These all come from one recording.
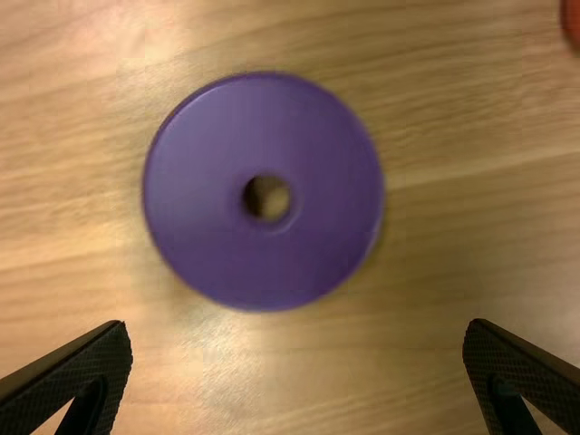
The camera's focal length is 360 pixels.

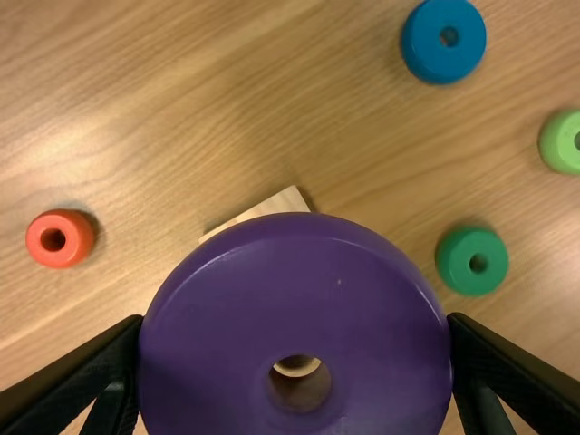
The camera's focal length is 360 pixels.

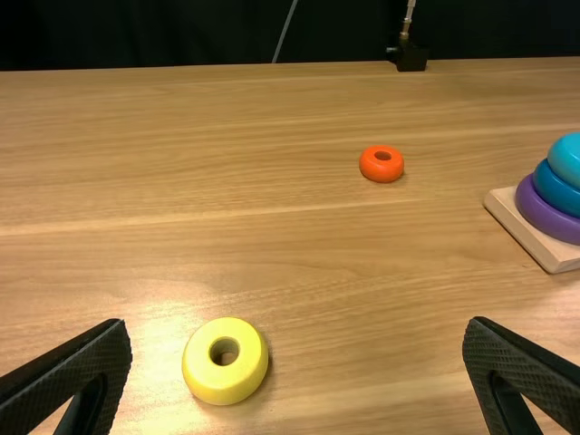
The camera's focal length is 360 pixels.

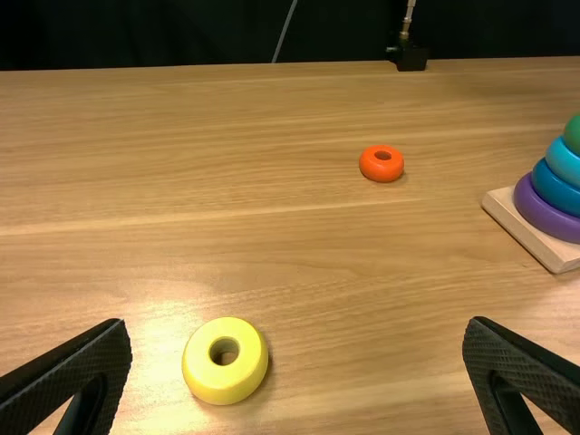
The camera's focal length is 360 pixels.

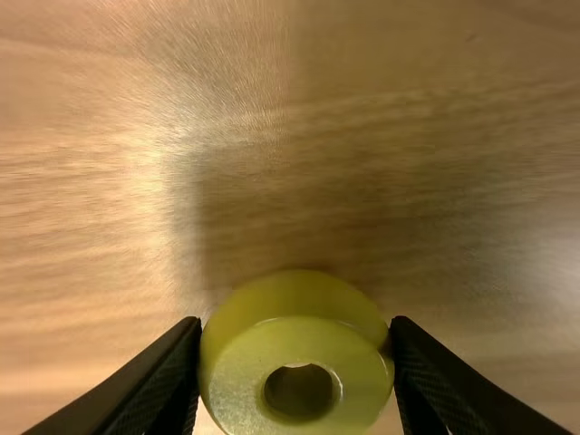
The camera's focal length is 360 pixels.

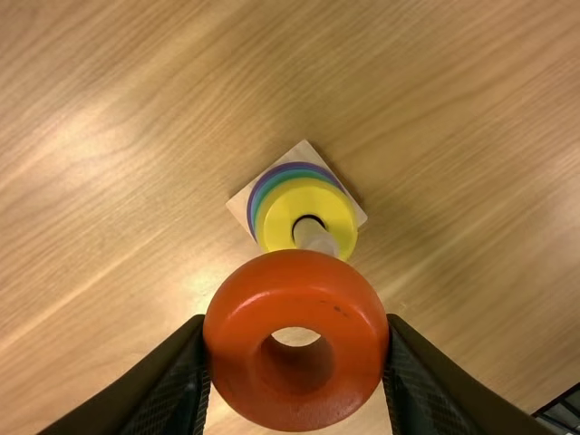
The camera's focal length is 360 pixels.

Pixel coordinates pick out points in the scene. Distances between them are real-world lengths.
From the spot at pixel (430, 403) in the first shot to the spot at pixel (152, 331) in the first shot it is 11 centimetres.
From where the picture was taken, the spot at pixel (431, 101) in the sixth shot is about 30 centimetres away.
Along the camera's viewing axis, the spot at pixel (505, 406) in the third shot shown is 7 centimetres out.
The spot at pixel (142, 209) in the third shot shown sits 31 centimetres from the camera.
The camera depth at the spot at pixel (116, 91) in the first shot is 12 centimetres.
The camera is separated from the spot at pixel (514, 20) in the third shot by 70 centimetres.
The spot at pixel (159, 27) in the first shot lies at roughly 11 centimetres from the camera.
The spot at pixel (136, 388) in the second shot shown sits 8 centimetres from the camera.
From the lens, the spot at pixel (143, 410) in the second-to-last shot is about 6 centimetres away.
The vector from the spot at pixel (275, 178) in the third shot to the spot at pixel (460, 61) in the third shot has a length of 46 centimetres.
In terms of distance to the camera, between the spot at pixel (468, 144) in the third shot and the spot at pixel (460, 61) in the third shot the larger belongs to the spot at pixel (460, 61) in the third shot.
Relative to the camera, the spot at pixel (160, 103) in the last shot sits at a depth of 29 centimetres.
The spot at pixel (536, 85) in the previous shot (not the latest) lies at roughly 9 centimetres from the camera.
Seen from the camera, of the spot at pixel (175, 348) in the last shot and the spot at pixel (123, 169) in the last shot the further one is the spot at pixel (123, 169) in the last shot.
